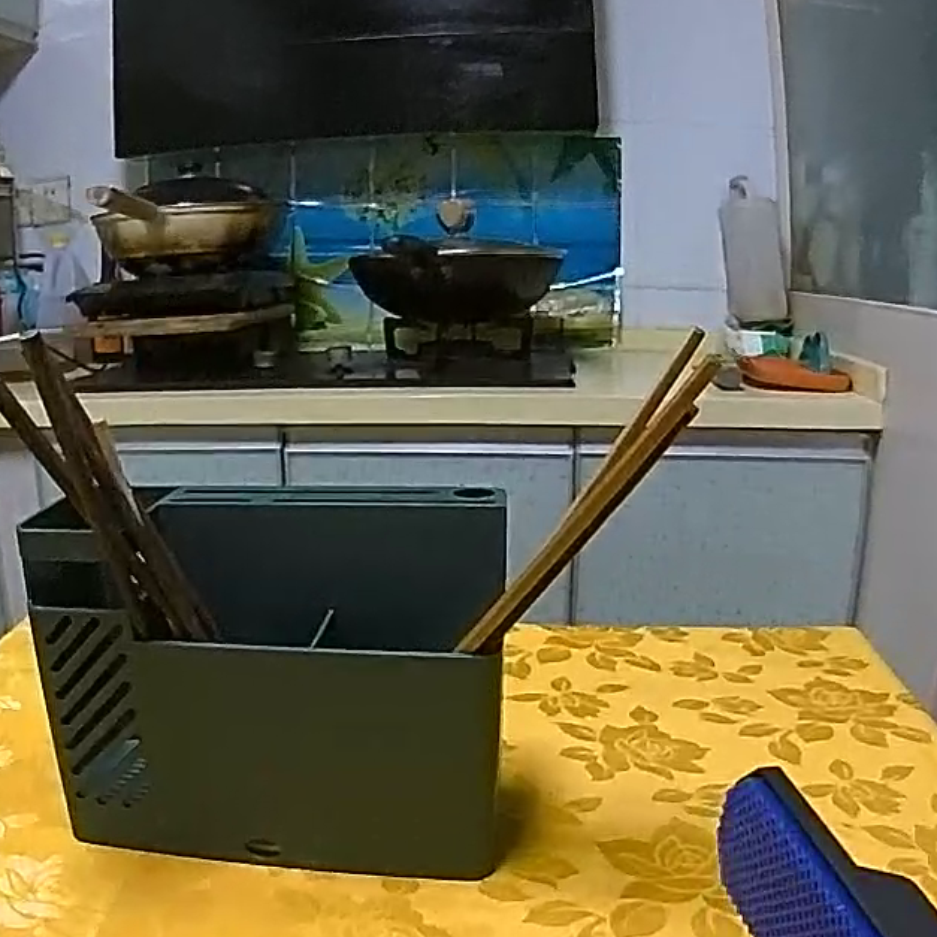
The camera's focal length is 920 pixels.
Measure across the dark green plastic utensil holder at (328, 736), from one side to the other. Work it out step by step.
Physical size ≈ 17.5 cm
Edge pixels: (260, 863), (262, 489)
Apparent size = √((262 − 260)² + (863 − 489)²) = 374 px
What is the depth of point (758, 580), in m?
1.085
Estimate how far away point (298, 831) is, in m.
0.402
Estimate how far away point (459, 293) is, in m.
1.242
